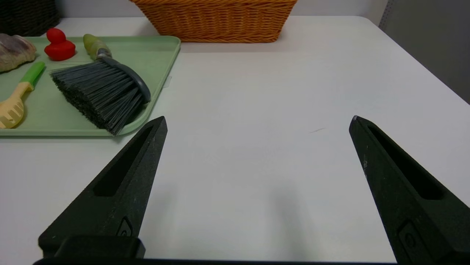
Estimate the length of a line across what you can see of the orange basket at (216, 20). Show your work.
True size: about 24.0 cm
Edge pixels: (150, 21), (285, 21)
Size in the image = 285 - 150 = 135 px
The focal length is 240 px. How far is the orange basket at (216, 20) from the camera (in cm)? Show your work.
Depth = focal length * true size / size in the image = 240 * 24.0 / 135 = 42.7 cm
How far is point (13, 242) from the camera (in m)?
0.183
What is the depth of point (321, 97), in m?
0.318
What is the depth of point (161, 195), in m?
0.213
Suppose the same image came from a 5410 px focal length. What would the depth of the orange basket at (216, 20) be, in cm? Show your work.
Depth = focal length * true size / size in the image = 5410 * 24.0 / 135 = 961.8 cm
